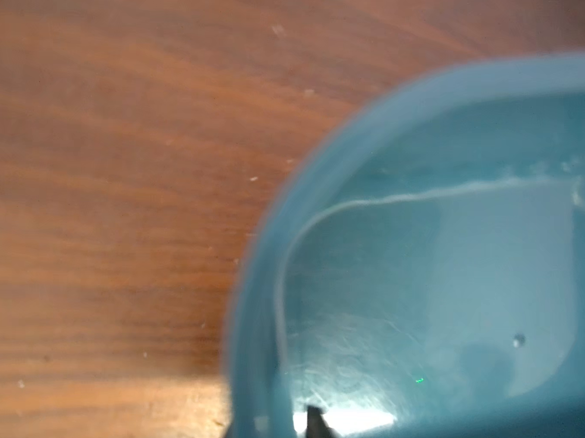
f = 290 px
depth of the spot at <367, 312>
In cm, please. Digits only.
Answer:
12.2
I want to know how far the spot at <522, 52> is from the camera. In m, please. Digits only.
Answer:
0.130
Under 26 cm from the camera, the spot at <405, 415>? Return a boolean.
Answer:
true
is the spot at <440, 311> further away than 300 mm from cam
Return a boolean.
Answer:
false
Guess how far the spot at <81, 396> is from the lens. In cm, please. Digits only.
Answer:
10.0
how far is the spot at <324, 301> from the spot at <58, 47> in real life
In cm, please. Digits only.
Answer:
12.7
